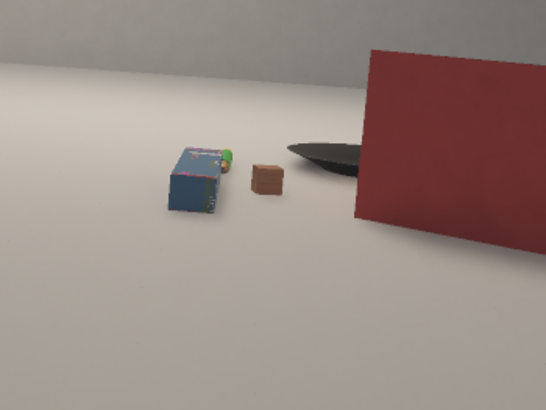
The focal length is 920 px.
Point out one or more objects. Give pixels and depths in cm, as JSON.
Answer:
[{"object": "box", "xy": [195, 181], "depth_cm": 88.2}, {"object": "cube", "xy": [267, 180], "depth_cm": 101.6}]

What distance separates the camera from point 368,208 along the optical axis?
3.021 feet

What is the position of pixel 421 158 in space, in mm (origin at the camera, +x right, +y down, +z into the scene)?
(144, -45, 885)

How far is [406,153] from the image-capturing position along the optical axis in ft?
2.930

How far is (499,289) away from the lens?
697mm

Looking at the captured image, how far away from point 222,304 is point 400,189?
350 mm

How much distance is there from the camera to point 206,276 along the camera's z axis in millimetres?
662

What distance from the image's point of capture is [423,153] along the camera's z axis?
2.899 ft

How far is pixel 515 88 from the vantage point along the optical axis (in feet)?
2.721

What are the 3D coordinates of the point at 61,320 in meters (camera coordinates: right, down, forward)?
(-0.120, 0.065, 0.542)

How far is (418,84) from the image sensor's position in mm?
878

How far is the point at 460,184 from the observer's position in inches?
34.15
